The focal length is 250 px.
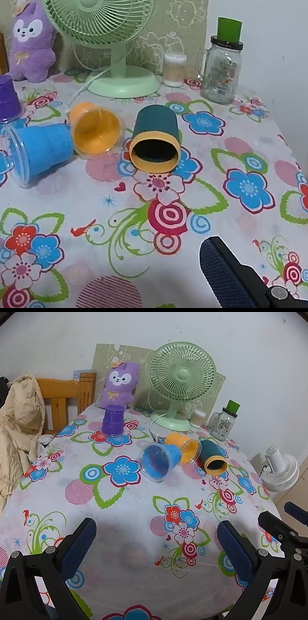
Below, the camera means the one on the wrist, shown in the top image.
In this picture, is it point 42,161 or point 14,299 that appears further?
point 42,161

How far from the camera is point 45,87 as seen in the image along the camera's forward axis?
1.785ft

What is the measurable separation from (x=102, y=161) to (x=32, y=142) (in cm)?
10.6

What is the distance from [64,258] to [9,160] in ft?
0.618

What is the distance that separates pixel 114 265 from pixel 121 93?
1.233 feet

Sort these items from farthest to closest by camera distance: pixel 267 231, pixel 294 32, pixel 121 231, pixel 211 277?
pixel 294 32 > pixel 267 231 > pixel 121 231 > pixel 211 277

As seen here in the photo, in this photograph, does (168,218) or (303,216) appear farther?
(303,216)

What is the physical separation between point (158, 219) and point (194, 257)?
6.2 centimetres

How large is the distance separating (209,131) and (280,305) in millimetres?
394

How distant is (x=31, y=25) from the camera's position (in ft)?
1.669

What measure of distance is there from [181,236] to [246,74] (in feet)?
1.769

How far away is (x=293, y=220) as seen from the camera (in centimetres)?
29.8

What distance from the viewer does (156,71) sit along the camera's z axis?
653 millimetres

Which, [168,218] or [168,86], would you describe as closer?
[168,218]

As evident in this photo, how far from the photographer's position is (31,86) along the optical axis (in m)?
0.545

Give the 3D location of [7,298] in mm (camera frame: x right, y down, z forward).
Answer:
(-127, 134, 175)

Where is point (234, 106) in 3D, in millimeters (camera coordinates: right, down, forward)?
(185, -105, 546)

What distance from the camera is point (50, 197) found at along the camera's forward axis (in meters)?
0.282

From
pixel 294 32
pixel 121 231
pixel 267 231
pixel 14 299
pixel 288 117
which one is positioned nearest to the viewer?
pixel 14 299

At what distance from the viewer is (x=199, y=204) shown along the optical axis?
0.993ft

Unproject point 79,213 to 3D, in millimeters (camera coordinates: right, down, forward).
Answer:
(-82, 68, 269)

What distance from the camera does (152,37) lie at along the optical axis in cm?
60.0

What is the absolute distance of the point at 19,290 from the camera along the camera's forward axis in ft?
0.602
